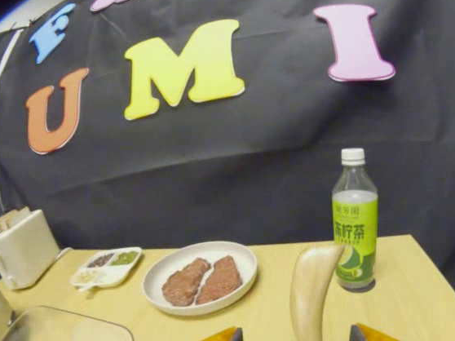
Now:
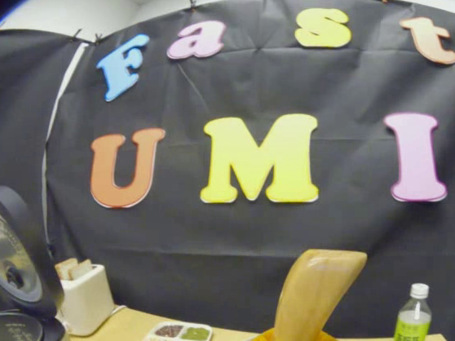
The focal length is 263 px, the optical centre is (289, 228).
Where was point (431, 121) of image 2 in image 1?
[368, 9]
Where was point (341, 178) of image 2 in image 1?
[269, 67]
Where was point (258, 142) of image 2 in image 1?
[178, 52]
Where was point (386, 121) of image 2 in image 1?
[315, 12]
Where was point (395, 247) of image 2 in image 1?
[343, 133]
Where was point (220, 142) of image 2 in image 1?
[140, 61]
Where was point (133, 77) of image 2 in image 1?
[60, 36]
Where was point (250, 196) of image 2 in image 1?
[172, 102]
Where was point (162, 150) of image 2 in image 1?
[87, 85]
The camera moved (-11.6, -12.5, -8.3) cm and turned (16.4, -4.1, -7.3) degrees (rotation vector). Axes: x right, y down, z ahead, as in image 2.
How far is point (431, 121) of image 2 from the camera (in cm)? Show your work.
Same point in image 1: (368, 9)
Lens distortion: too large to triangulate
Depth ≈ 69.0 cm
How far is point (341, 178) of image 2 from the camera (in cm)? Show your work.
Same point in image 1: (269, 67)
Lens distortion: too large to triangulate
Depth ≈ 75.1 cm
